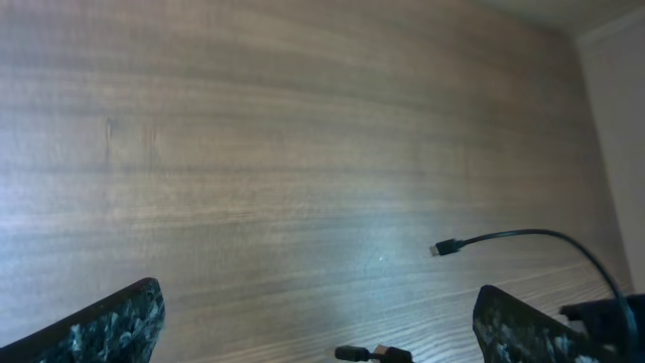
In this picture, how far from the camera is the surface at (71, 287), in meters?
About 0.265 meters from the camera.

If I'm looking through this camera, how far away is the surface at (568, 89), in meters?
It's 0.727 meters away.

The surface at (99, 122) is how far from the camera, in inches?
I'd say 11.6 inches.

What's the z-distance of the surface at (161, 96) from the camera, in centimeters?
Depth: 32.5 centimeters.

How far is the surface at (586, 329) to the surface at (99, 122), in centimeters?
Roughly 41.8 centimeters.

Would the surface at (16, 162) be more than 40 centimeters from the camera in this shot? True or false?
False

